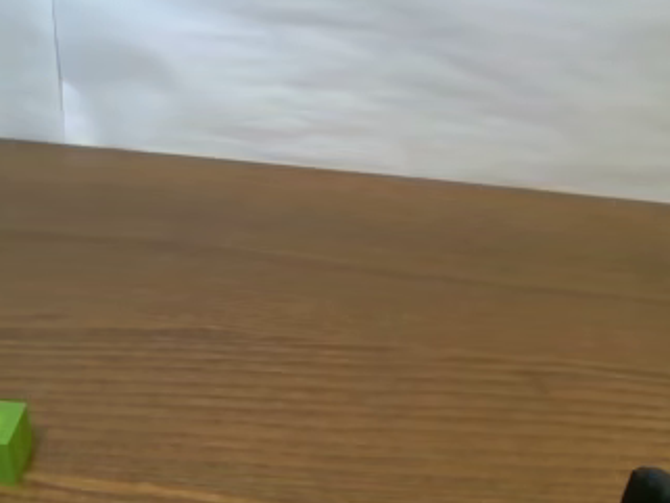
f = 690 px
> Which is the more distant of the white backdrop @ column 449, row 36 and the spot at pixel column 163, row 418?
The white backdrop @ column 449, row 36.
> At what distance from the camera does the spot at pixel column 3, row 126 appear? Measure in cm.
Roughly 62 centimetres.
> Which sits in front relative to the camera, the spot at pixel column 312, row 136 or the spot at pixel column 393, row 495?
The spot at pixel column 393, row 495.
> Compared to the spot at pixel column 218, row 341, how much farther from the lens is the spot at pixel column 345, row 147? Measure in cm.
Roughly 24 centimetres.
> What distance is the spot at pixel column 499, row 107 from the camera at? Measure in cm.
Roughly 62 centimetres.
